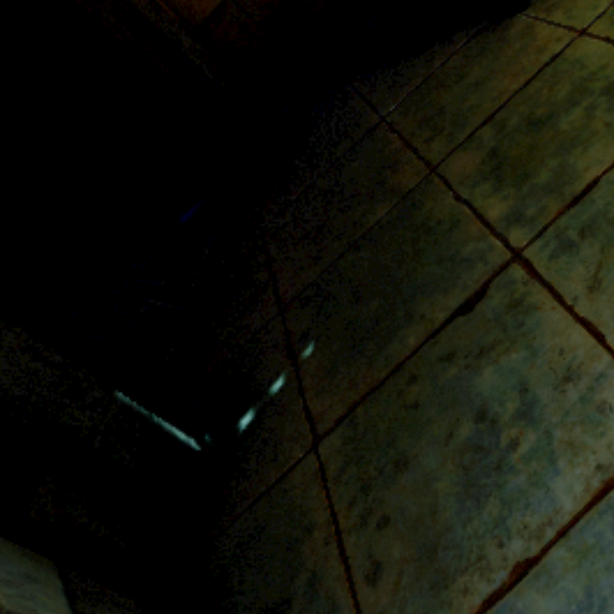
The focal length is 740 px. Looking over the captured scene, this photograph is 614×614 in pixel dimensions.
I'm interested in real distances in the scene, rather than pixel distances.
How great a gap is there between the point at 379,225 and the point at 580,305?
1632mm

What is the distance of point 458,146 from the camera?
12.7 ft

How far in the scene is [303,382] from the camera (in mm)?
3586

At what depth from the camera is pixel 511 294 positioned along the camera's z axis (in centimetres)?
284

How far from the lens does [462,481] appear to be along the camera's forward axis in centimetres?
249

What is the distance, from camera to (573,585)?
6.53ft

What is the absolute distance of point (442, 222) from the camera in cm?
354

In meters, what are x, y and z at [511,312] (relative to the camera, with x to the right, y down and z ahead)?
(0.78, 0.02, 2.78)

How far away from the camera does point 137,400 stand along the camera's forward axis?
3.57m

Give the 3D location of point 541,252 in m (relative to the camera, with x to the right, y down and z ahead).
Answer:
(0.94, -0.21, 2.85)

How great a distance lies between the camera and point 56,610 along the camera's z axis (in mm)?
1781

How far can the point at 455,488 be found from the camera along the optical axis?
2501 mm

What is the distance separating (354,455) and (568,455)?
98 cm

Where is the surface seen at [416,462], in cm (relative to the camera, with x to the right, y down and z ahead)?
(40, 53, 271)
